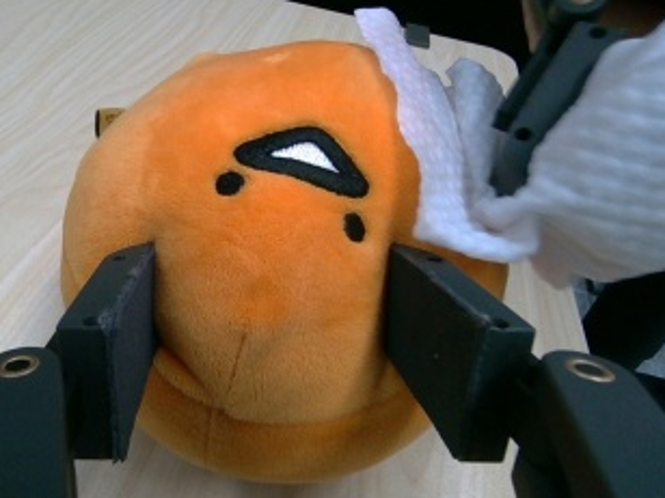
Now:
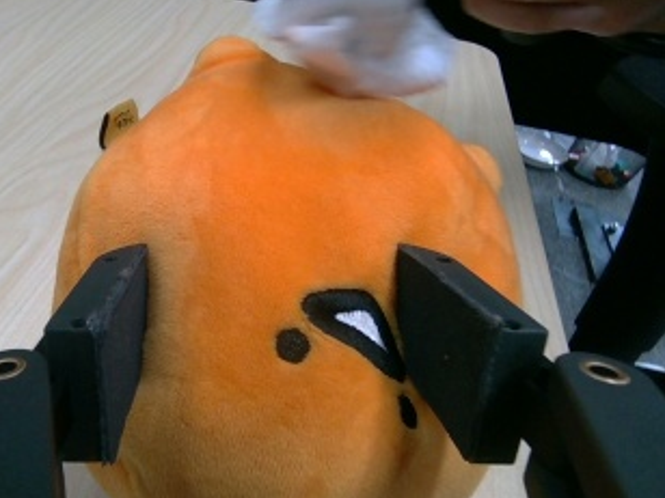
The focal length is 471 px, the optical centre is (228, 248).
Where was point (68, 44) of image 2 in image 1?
[95, 30]
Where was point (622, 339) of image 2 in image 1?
[624, 348]
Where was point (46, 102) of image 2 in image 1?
[75, 86]
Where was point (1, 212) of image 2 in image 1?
[33, 191]
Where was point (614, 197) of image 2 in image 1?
hidden
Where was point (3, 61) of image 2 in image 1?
[31, 43]
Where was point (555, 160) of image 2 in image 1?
hidden
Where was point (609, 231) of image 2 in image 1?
hidden
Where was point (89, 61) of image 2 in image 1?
[116, 48]
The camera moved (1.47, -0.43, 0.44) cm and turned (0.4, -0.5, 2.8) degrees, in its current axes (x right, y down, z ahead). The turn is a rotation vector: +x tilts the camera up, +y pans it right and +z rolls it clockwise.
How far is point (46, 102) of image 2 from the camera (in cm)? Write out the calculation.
Same point in image 1: (75, 86)
Lens distortion: small
Without the rotation = (75, 86) rotated by (-0.4, 0.5, -2.8) degrees = (72, 98)
Parallax in x = 72 − 46 = 26 px
Pixels from centre = 72 − 228 = -156 px
Depth = (focal length × move right − pixels from centre × move ahead) ÷ parallax = (471 × 1.47 − (-156) × 0.44) ÷ 26 = (692.37 − (-68.64)) ÷ 26 = 761.01 ÷ 26 = 29.3 cm
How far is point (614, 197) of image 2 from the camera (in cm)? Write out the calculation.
Same point in image 1: hidden, so can't triangulate
Estimated depth ≈ 138.4 cm
